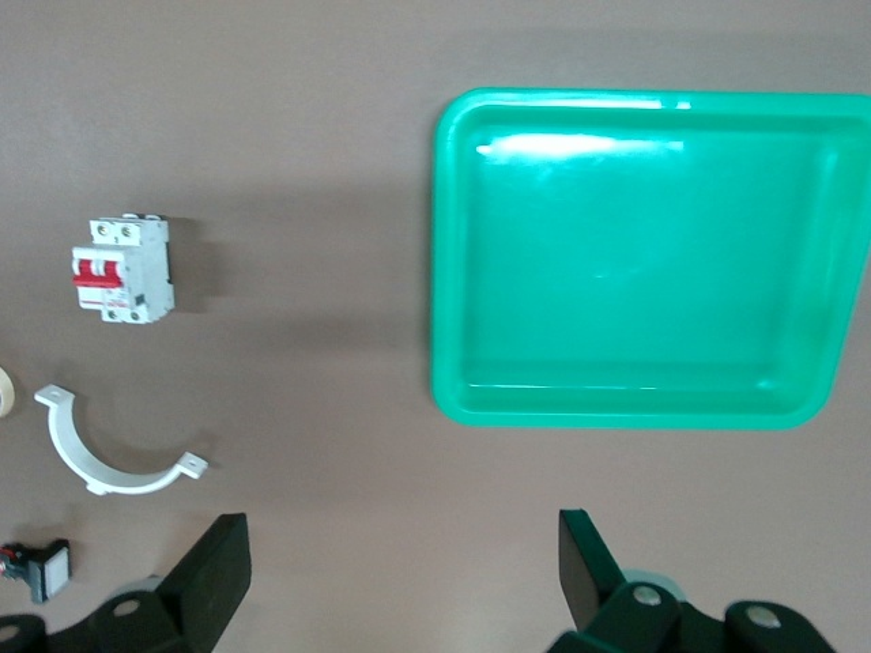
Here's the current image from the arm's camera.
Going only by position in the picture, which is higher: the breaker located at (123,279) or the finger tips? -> the breaker located at (123,279)
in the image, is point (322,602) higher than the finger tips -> no
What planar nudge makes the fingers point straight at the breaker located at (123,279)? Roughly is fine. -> 8 inches left, 3 inches up
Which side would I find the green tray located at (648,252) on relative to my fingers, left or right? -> right
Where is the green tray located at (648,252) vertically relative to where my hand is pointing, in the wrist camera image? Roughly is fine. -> 4 inches up
